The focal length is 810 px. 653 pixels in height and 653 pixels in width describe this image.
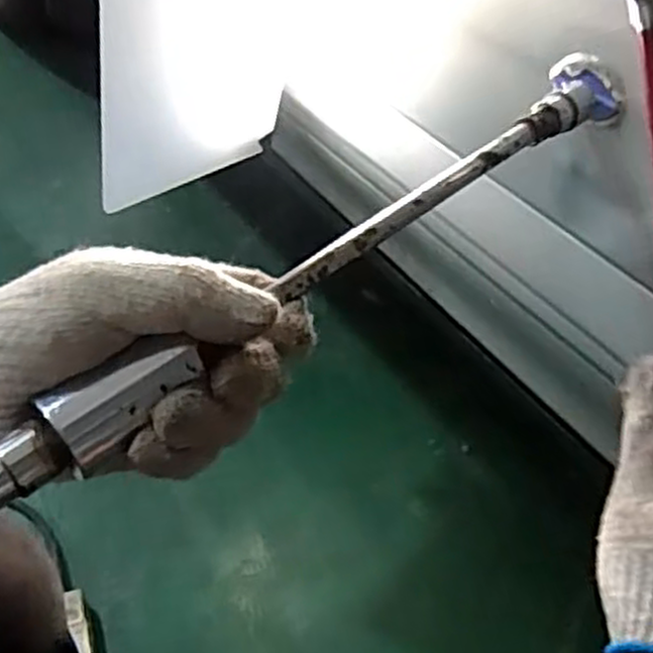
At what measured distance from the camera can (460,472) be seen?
3.051 feet

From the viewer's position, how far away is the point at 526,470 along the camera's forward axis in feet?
3.011

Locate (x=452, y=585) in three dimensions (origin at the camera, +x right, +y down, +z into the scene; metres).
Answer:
(0.131, 0.270, 0.854)

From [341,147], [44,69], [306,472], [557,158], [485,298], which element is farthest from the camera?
[44,69]

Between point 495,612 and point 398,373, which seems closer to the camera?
point 495,612

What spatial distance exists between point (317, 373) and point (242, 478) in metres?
0.167

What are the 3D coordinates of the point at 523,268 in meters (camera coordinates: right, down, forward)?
(0.145, -0.043, 0.603)

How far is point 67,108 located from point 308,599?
0.937 metres

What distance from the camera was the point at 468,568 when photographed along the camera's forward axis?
863mm

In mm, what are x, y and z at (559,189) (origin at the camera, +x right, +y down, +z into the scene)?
(152, -90, 534)

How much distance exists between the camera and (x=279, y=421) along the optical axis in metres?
0.983

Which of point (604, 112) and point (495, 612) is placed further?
point (495, 612)

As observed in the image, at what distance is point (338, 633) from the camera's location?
2.687 feet

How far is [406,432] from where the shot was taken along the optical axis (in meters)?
0.970

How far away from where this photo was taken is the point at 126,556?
33.75 inches

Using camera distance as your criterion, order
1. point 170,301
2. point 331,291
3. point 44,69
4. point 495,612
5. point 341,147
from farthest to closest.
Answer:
1. point 44,69
2. point 331,291
3. point 495,612
4. point 341,147
5. point 170,301

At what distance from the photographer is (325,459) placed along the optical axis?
95.1 cm

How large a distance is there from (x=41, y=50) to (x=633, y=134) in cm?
125.3

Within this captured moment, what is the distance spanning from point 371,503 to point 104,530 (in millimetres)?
295

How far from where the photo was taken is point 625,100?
447mm

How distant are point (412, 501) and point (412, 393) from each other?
150 mm

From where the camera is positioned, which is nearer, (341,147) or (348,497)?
(341,147)

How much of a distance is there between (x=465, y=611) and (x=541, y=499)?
0.491 ft
